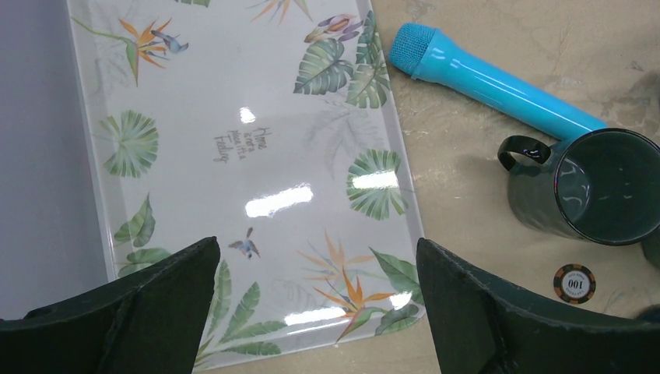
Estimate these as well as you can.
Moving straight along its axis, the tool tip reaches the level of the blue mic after 20 centimeters.
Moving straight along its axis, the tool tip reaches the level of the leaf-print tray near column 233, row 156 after 17 centimeters.
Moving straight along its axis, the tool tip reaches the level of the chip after 7 centimeters.
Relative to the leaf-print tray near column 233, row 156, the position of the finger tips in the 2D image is lower.
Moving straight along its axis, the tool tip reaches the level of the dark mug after 13 centimeters.
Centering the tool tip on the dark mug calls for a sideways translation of 26 centimeters to the right.
